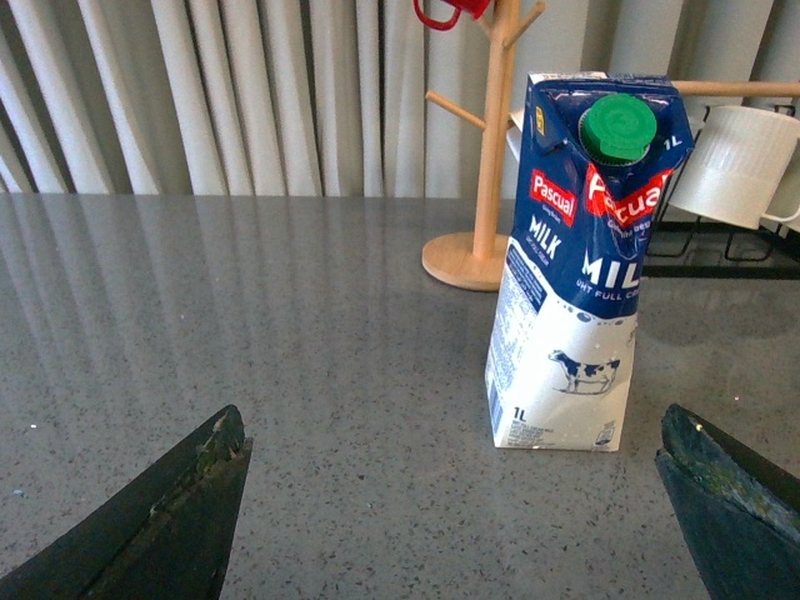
Measured at the fingertips, my distance to the red mug seen at (x=431, y=24) is 41.8 cm.
